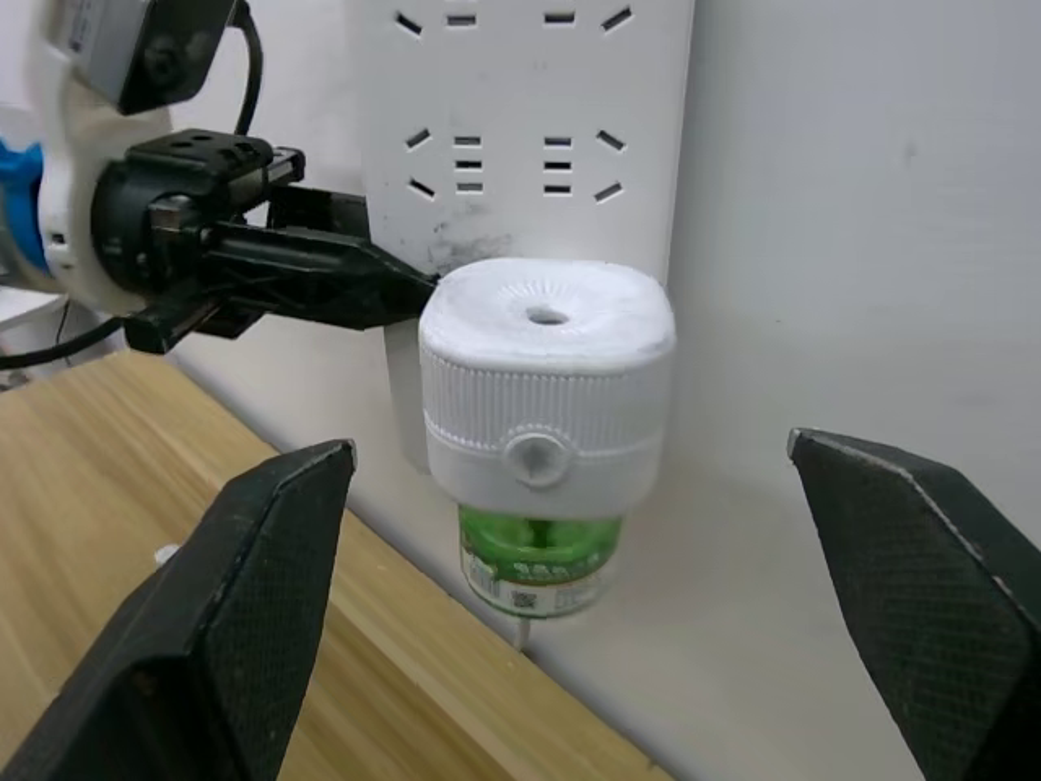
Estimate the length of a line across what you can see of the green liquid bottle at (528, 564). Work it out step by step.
Physical size ≈ 4.3 cm
Edges: (462, 560), (611, 571)
Apparent size = √((611 − 462)² + (571 − 560)²) = 149 px
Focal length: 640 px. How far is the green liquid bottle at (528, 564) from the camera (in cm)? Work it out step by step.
Distance = focal length × physical size ÷ apparent size = 640 × 4.3 ÷ 149 = 18.5 cm
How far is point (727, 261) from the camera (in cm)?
19.6
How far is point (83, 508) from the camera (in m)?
0.443
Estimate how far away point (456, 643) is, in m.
0.374
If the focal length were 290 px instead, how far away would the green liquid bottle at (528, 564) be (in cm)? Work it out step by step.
Distance = focal length × physical size ÷ apparent size = 290 × 4.3 ÷ 149 = 8.4 cm
